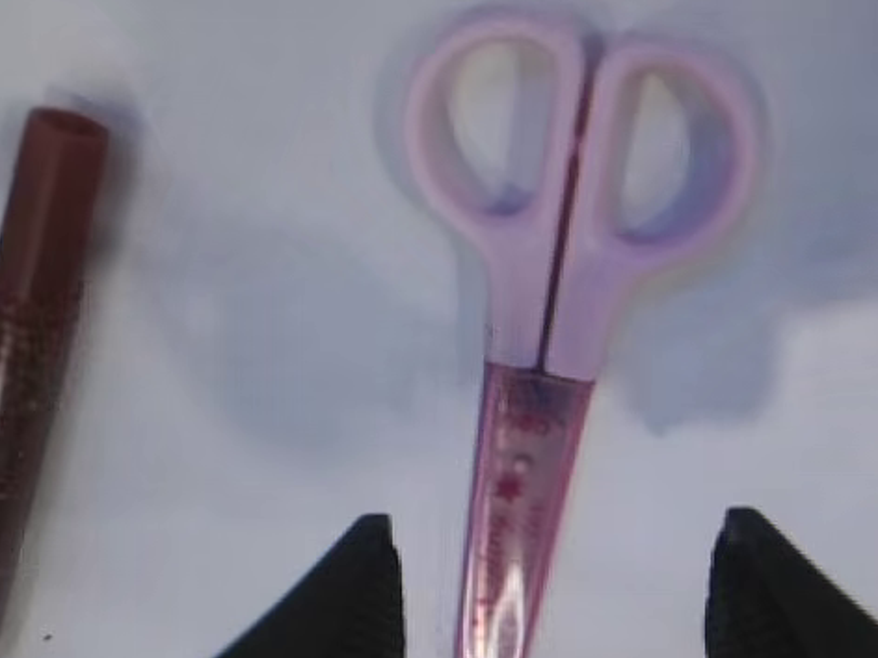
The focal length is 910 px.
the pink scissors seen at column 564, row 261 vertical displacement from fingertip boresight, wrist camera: Up 26 millimetres
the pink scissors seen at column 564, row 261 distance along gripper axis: 36 millimetres
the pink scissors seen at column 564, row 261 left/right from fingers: Right 3 millimetres
